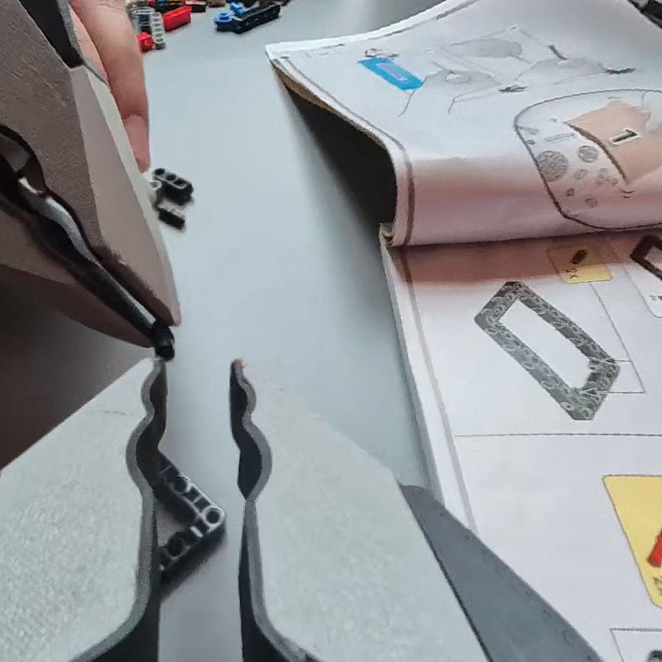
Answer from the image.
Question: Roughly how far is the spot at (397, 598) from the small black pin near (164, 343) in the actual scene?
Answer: 9.3cm

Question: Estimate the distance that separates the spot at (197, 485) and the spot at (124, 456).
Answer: 10.0cm

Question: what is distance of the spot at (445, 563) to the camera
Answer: 8.2cm

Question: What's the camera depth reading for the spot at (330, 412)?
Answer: 22.4cm

